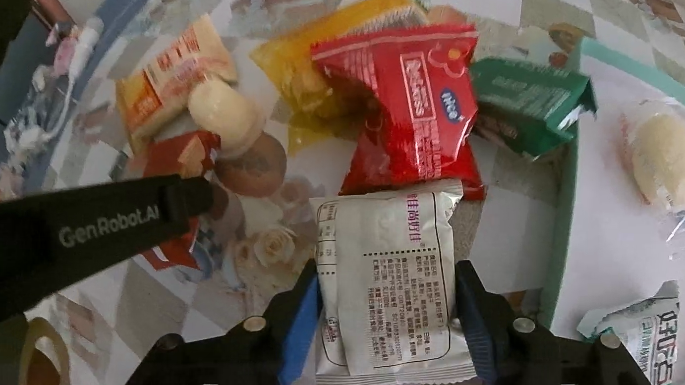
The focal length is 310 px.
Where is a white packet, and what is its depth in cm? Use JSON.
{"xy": [392, 238], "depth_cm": 10.9}
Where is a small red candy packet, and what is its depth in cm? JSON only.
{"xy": [414, 139], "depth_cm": 11.5}
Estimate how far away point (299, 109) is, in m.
0.147
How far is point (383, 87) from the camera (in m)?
0.114
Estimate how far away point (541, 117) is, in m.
0.099
